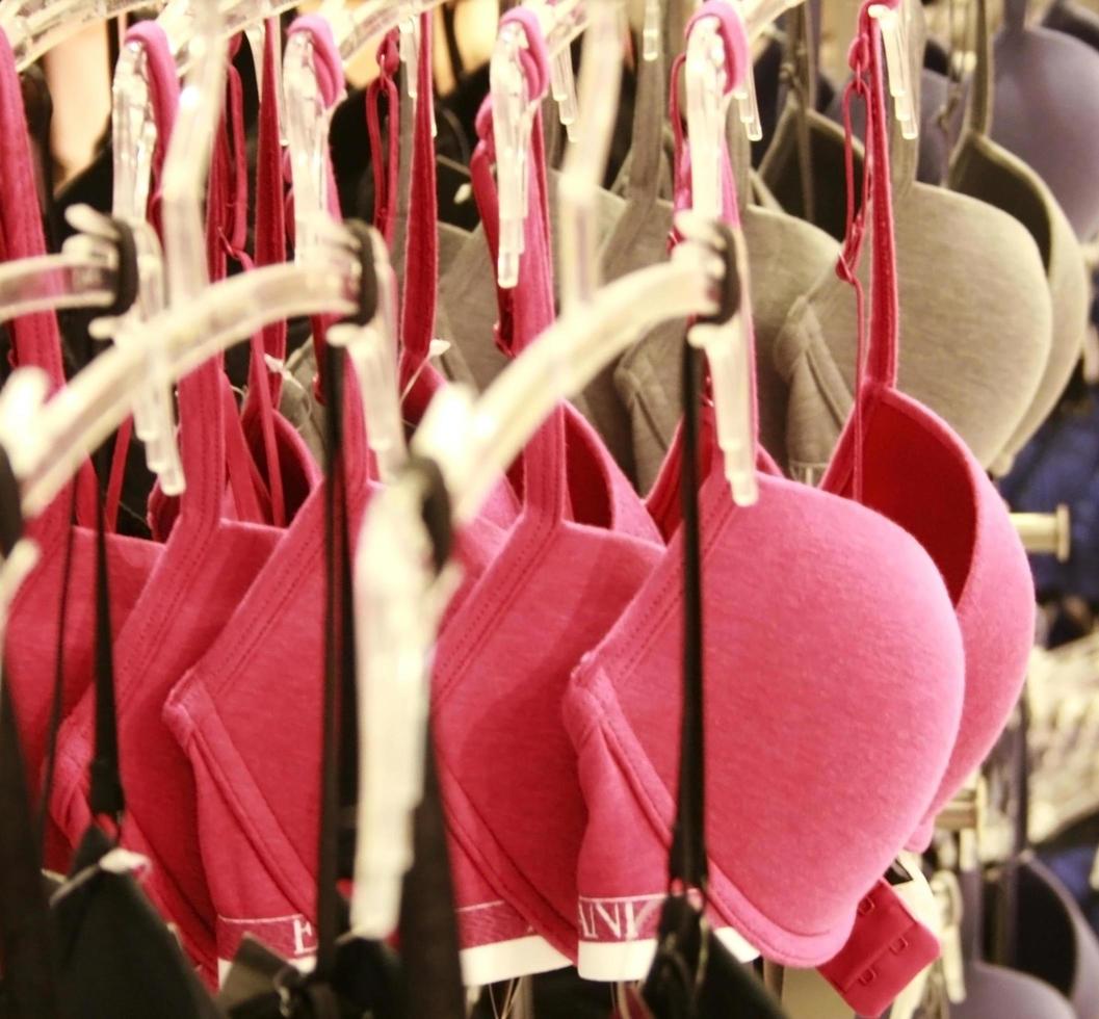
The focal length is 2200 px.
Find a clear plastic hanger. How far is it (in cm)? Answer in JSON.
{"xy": [467, 479], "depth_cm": 51.0}
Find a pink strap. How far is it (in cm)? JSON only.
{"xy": [268, 255], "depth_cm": 83.3}
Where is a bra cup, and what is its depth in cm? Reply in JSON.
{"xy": [779, 713], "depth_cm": 69.8}
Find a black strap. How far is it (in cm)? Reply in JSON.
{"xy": [336, 687], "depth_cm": 62.5}
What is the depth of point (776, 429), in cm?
93.9
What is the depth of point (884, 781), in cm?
70.9
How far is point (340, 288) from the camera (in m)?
0.61
